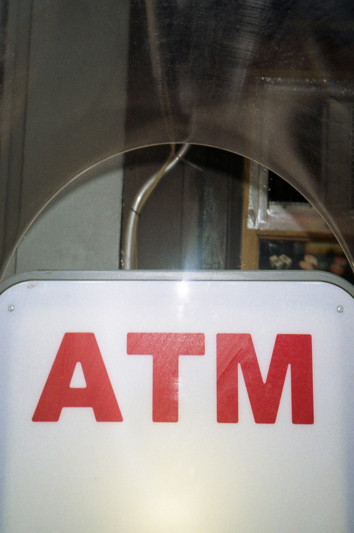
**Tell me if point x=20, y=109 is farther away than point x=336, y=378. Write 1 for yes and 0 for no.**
1

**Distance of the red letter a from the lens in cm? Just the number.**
74.7

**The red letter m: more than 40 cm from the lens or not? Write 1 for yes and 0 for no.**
1

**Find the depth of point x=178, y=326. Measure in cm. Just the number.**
74.6

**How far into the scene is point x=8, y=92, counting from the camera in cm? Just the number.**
103.3

